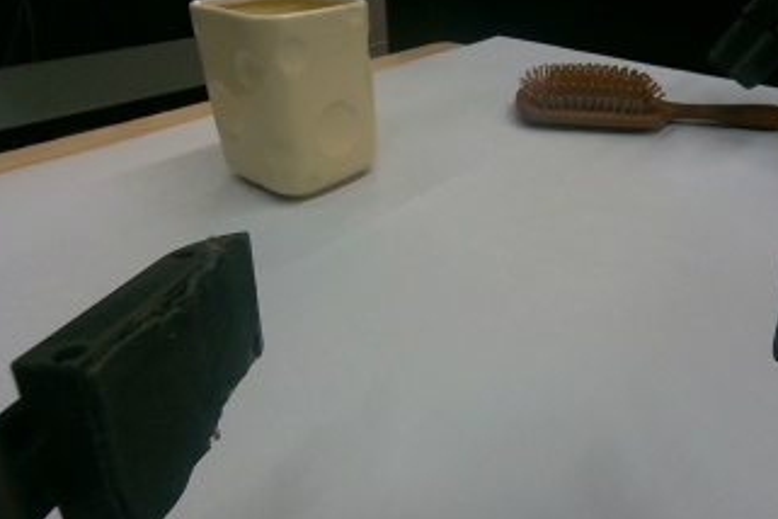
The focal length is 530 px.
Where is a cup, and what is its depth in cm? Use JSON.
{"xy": [279, 37], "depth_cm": 27.6}
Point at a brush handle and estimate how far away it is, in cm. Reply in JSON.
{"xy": [764, 117], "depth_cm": 45.6}
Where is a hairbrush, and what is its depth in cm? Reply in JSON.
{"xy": [573, 95], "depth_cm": 44.1}
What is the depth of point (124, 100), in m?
1.578
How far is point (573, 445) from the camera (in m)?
0.189
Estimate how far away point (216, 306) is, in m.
0.077
